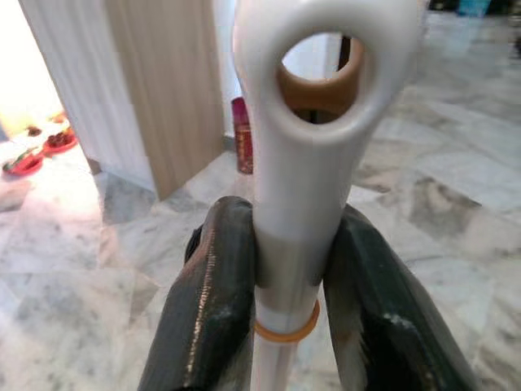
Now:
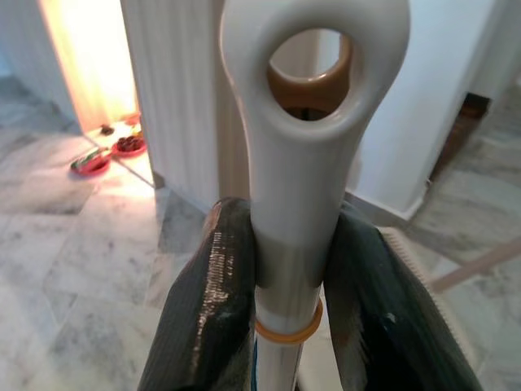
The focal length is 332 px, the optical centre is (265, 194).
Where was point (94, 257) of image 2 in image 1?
[42, 240]
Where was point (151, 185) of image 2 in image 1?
[89, 172]
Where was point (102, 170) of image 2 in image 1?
[35, 167]
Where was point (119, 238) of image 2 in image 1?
[64, 221]
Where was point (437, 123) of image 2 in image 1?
[319, 70]
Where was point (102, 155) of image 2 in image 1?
[33, 153]
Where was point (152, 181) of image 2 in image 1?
[89, 168]
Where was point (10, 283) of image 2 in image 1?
out of view
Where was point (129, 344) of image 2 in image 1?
[88, 300]
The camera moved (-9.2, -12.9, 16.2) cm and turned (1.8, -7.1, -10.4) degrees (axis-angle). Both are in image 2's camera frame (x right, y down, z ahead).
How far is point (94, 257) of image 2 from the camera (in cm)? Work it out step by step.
Match in image 1: (42, 240)
Lens distortion: small
Without the rotation = (42, 240) rotated by (-1.8, 7.1, 10.4) degrees = (92, 212)
Shift in y = 212 - 257 = -45 px
Pixels from centre = 212 - 194 = 18 px
Depth = (focal length * move down - pixels from centre * move ahead) / shift = (332 * (-12.9) - 18 * 16.2) / (-45) = (-4282.8 - 291.6) / (-45) = -4574.4 / (-45) = 101.7 cm
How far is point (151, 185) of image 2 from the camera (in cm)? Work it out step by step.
Match in image 1: (89, 172)
Lens distortion: small
Without the rotation = (89, 172) rotated by (-1.8, 7.1, 10.4) degrees = (144, 157)
Shift in y = 157 - 185 = -28 px
Pixels from centre = 157 - 194 = -37 px
Depth = (focal length * move down - pixels from centre * move ahead) / shift = (332 * (-12.9) - (-37) * 16.2) / (-28) = (-4282.8 - (-599.4)) / (-28) = -3683.4 / (-28) = 131.6 cm
